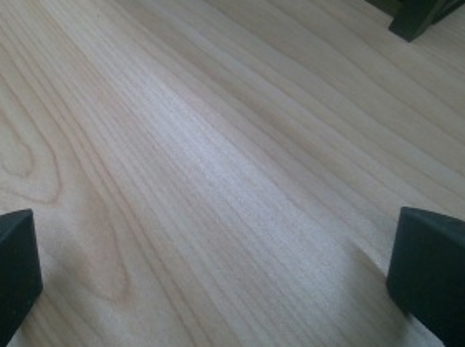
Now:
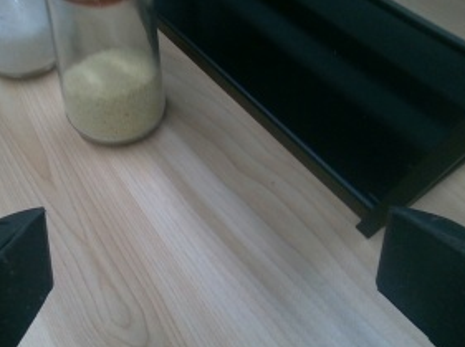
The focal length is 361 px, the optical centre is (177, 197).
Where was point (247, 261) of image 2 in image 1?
[222, 79]
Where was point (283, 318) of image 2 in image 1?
[282, 147]
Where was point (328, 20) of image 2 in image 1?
out of view
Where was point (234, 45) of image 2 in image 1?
out of view
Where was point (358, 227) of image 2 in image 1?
[391, 29]
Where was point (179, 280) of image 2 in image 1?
[114, 107]
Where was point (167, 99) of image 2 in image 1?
out of view
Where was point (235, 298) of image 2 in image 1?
[204, 125]
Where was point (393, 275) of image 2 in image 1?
on the gripper
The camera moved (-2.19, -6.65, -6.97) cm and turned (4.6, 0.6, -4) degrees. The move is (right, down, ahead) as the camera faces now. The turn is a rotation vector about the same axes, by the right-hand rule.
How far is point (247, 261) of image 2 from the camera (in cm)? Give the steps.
Match in image 1: (222, 79)
Lens distortion: small
With the camera's turn undone = (222, 79) rotated by (-4.6, -0.6, 4) degrees = (224, 114)
Parallax in y = 114 - 261 = -147 px
Pixels from centre = 114 - 197 = -83 px
Depth = (focal length · move down - pixels from centre · move ahead) / parallax = (361 · (-6.65) - (-83) · (-6.97)) / (-147) = (-2400.65 - 578.51) / (-147) = -2979.16 / (-147) = 20.3 cm
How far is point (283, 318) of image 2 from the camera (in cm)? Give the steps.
Match in image 1: (282, 147)
Lens distortion: small
With the camera's turn undone = (282, 147) rotated by (-4.6, -0.6, 4) degrees = (279, 184)
Parallax in y = 184 - 318 = -134 px
Pixels from centre = 184 - 197 = -13 px
Depth = (focal length · move down - pixels from centre · move ahead) / parallax = (361 · (-6.65) - (-13) · (-6.97)) / (-134) = (-2400.65 - 90.61) / (-134) = -2491.26 / (-134) = 18.6 cm
